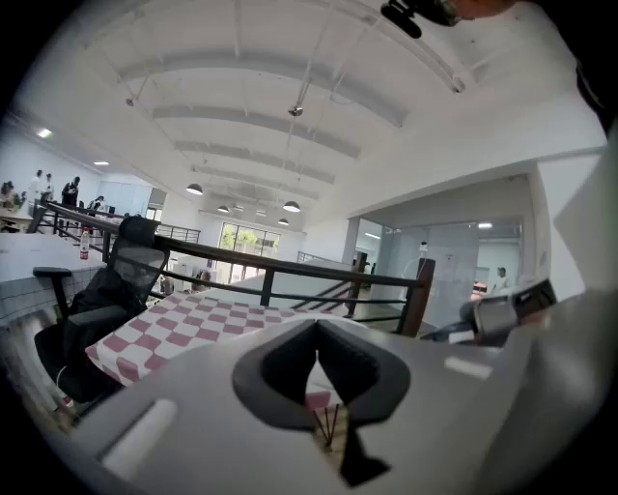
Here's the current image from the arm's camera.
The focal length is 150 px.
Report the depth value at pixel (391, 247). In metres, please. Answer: Estimated at 4.25 m.
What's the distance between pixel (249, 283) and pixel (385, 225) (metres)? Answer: I'd say 4.08 m.
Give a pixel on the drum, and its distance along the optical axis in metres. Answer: No drum in view, so I can't say.
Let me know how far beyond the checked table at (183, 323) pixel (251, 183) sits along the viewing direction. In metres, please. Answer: Roughly 4.21 m farther from the camera.
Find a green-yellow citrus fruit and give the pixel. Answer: There isn't a green-yellow citrus fruit in this view.
